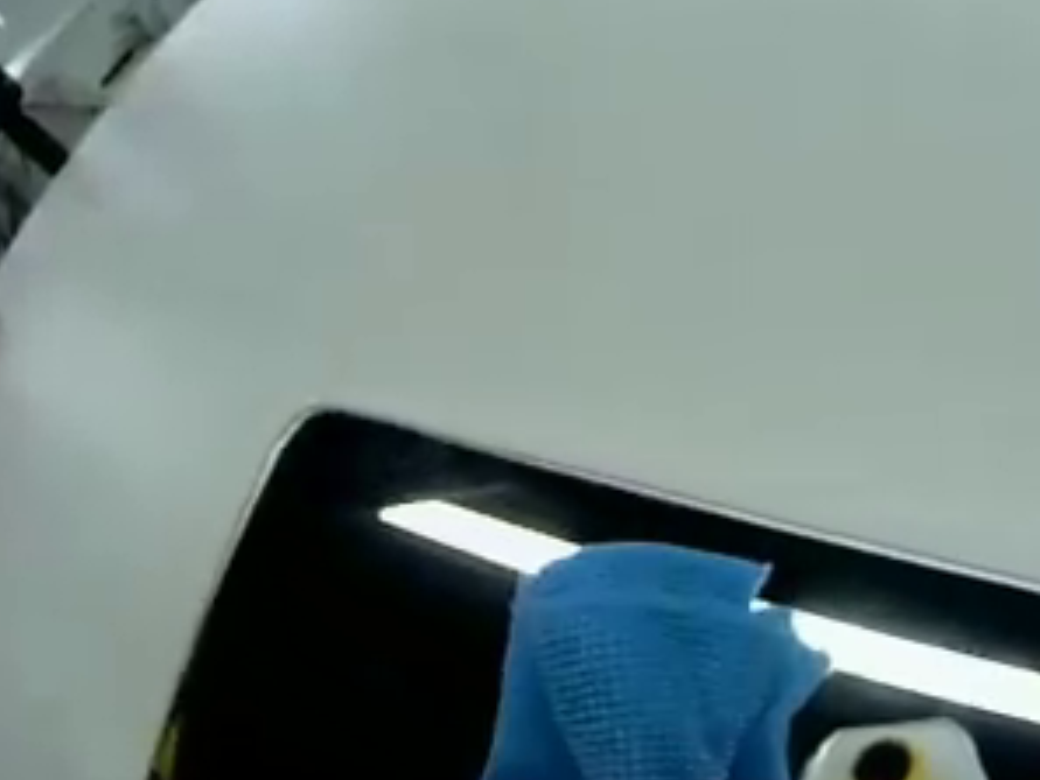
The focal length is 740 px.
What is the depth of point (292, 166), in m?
0.28
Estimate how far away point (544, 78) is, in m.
0.24
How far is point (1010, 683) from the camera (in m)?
0.12
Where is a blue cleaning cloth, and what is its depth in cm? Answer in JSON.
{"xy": [656, 690], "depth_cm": 10.5}
